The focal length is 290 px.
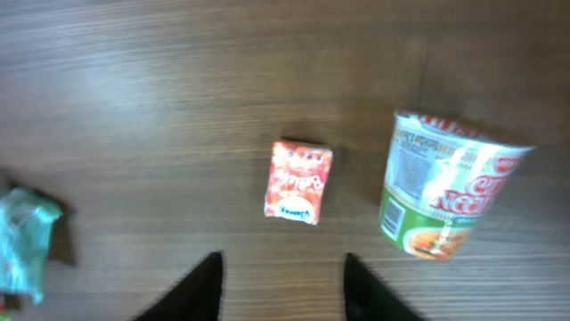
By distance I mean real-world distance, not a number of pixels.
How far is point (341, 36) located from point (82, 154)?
0.29 metres

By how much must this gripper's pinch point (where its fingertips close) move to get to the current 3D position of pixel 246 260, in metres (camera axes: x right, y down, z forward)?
(-0.040, 0.079, 0.229)

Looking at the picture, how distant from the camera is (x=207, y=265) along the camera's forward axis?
0.08 m

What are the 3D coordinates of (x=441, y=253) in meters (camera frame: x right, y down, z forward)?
(0.128, 0.075, 0.230)

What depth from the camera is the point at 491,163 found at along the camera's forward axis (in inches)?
7.67

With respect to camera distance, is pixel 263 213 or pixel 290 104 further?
pixel 263 213

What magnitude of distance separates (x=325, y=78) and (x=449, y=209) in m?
0.15

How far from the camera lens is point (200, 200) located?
0.31 metres

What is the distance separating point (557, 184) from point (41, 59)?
522 millimetres

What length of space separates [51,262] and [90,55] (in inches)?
9.81

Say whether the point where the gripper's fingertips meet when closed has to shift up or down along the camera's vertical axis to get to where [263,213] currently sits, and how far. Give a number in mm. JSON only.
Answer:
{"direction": "down", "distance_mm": 22}

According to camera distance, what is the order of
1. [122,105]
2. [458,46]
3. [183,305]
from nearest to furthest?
[183,305]
[458,46]
[122,105]

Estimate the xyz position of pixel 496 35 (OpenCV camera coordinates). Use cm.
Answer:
(18.9, -11.0, 25.2)

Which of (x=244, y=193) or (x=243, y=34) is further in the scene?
(x=244, y=193)

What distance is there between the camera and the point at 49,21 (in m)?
0.27

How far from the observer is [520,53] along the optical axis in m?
0.25

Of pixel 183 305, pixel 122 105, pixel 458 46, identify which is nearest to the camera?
pixel 183 305

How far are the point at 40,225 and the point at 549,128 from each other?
519 millimetres

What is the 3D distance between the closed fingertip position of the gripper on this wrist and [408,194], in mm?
165

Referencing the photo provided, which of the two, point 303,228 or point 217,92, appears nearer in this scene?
point 217,92

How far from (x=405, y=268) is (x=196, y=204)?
0.24 m

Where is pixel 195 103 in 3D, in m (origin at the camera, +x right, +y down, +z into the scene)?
(-0.085, -0.055, 0.284)

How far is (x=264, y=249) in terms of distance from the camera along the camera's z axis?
31.9cm

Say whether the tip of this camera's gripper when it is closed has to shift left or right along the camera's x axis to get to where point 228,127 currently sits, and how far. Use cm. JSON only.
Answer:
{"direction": "left", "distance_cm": 5.3}

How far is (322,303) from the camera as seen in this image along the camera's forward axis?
13.07 inches

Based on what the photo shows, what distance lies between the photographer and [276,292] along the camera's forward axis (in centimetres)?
33.3

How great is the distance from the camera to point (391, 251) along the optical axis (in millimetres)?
310
